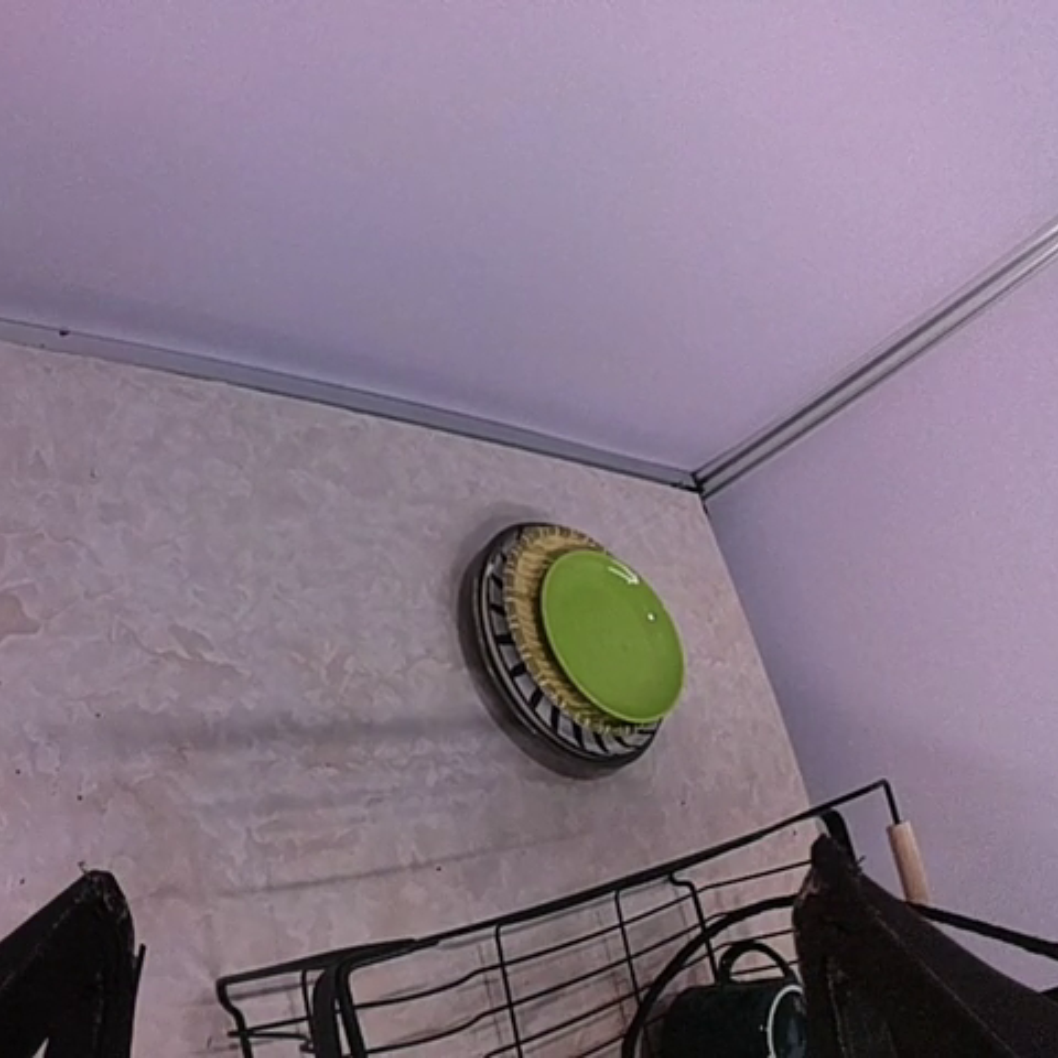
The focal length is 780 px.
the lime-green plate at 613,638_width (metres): 0.15
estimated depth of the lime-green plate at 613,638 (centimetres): 60
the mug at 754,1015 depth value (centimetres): 41
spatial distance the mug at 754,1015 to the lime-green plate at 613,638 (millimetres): 306
